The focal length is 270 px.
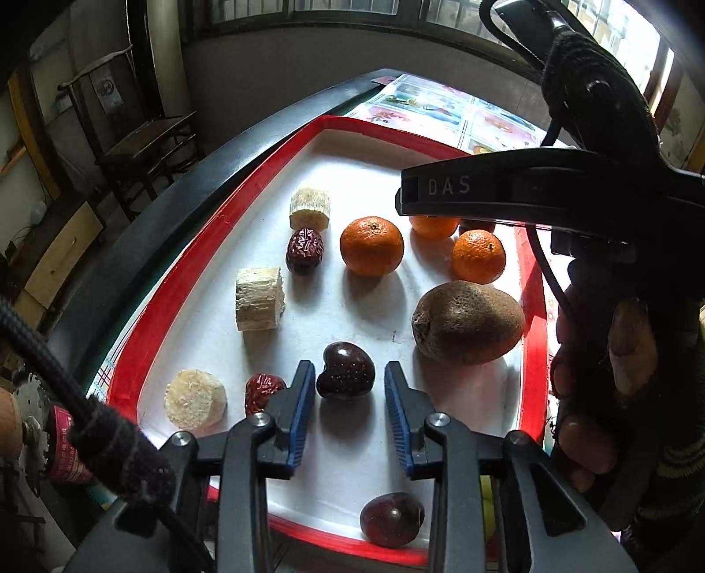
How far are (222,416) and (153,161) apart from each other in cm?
122.7

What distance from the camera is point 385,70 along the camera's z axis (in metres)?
0.47

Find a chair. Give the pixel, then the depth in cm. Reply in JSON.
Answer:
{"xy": [146, 146], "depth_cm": 73.1}

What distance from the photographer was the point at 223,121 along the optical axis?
1.33 meters

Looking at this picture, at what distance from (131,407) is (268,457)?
0.302 feet

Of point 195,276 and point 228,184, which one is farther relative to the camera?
point 228,184

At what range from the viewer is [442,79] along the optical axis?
852mm

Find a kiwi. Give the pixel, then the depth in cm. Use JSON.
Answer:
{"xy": [468, 323], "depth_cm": 10.6}

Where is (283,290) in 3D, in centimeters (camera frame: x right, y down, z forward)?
(-3.7, -0.4, 15.1)

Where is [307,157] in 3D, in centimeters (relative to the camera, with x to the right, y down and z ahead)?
(-3.8, -12.5, 21.6)

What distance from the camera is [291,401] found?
90mm

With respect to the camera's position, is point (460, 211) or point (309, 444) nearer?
point (460, 211)

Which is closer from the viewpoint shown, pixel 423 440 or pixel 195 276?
pixel 423 440

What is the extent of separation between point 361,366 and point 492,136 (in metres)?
0.41

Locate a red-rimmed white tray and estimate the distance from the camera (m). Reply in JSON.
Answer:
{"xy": [159, 304], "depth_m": 0.116}

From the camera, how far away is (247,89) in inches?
43.74

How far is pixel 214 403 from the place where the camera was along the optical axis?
98 millimetres

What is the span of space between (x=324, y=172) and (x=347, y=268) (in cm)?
10.2

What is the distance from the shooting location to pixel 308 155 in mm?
217

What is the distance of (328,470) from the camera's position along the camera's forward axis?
0.11 metres

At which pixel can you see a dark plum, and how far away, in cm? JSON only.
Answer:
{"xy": [347, 371], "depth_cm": 10.9}
